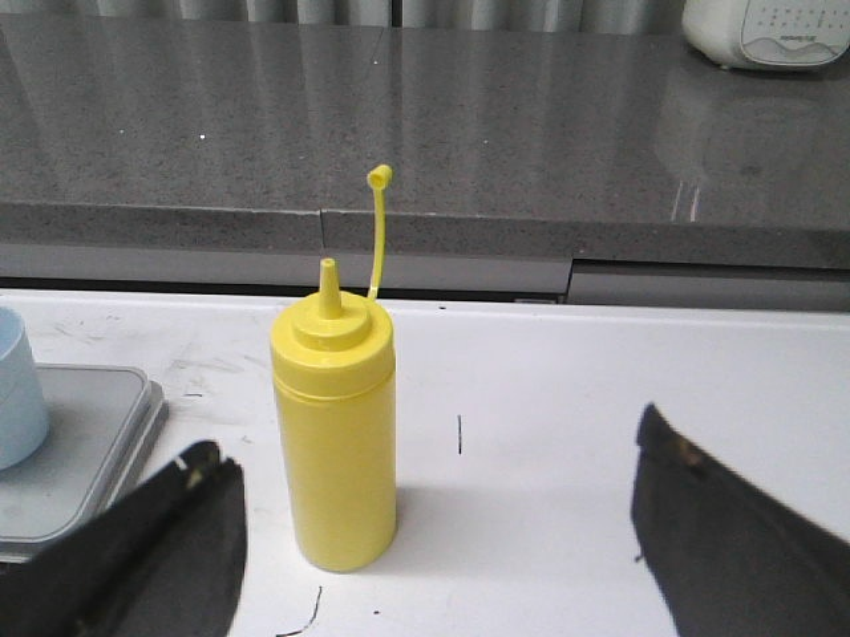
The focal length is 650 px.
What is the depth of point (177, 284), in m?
0.611
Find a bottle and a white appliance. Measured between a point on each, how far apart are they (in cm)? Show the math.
Bottle: at (332, 339), depth ≈ 30.2 cm
White appliance: at (745, 33), depth ≈ 82.3 cm
Offset in the image plane ≈ 56.8 cm
Depth offset = 82.3 - 30.2 = 52.1 cm
Straight-line distance = √(offset in the image plane² + depth offset²) = √(56.8² + 52.1²) = 77.1 cm
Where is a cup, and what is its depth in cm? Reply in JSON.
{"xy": [24, 424], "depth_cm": 39.6}
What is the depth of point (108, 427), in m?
0.432
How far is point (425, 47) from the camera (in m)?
0.954
